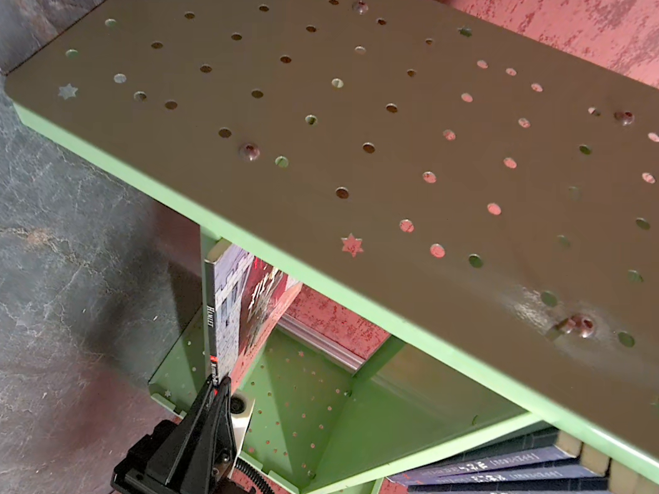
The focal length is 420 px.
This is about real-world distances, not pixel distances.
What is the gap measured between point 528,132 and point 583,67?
2.75 inches

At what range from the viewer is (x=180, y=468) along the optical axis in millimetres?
278

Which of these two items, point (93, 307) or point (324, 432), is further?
point (324, 432)

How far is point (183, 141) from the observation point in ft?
0.611

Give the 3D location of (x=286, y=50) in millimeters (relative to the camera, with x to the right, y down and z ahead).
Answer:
(-25, -96, 235)

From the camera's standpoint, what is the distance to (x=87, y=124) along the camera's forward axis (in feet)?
0.588

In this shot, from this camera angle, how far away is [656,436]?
0.162m

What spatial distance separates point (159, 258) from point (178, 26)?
26.3 centimetres

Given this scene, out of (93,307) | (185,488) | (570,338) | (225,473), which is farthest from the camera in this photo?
(93,307)

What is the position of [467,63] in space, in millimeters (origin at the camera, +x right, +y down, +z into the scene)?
(70, -91, 258)

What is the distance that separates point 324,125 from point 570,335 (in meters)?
0.130

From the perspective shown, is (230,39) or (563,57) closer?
(230,39)

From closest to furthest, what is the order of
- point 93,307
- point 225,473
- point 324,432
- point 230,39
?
1. point 230,39
2. point 225,473
3. point 93,307
4. point 324,432

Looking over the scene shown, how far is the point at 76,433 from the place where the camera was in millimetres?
416

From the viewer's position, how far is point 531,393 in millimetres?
161

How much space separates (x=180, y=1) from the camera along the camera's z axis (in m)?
0.239

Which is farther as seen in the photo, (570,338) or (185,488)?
(185,488)

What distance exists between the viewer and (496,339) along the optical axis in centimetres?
16.8

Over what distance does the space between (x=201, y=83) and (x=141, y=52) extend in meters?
0.037

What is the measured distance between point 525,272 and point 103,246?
0.959 ft

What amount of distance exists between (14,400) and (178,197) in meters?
0.255

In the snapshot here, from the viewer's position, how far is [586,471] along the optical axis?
16.8 centimetres

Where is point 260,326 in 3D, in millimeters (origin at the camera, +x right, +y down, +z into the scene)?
(-57, 61, 334)
